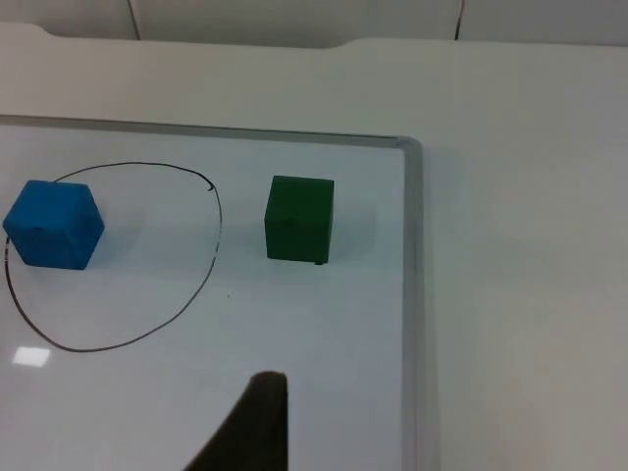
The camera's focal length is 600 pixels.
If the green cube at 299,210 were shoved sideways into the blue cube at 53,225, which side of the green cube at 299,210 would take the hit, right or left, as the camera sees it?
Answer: left
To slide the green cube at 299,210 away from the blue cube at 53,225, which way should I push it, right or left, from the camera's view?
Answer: right
